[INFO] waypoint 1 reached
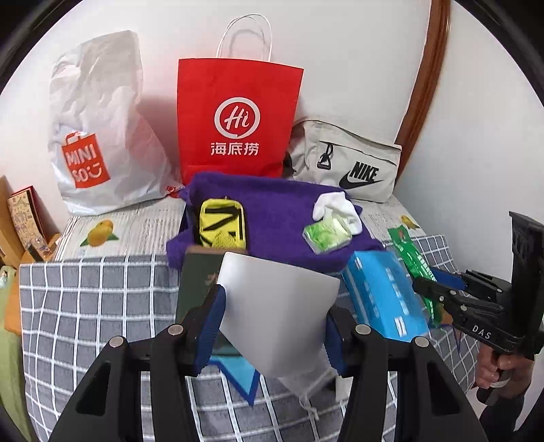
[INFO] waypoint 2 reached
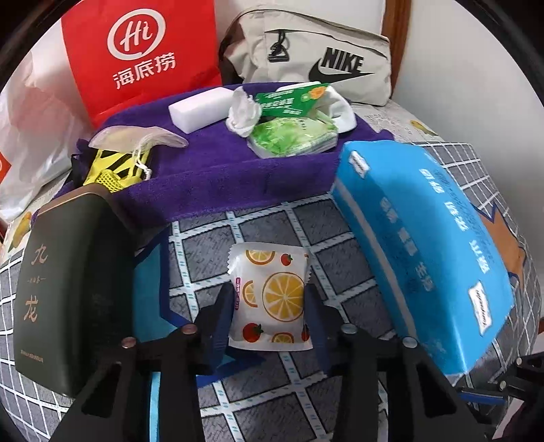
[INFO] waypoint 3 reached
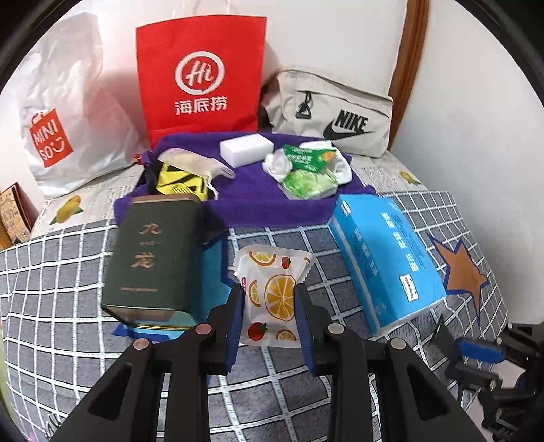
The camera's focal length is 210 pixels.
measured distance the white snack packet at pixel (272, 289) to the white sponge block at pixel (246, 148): 27.1 cm
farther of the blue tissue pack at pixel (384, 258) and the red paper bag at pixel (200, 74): the red paper bag
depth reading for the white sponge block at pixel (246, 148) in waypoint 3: 32.2 cm
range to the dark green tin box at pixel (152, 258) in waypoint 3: 14.6 cm
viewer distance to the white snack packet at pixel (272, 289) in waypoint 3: 11.8 cm
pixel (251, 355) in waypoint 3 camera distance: 16.3 cm
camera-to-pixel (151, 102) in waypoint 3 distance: 27.9 cm
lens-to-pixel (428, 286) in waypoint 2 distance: 7.8 cm
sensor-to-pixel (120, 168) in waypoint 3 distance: 30.9 cm
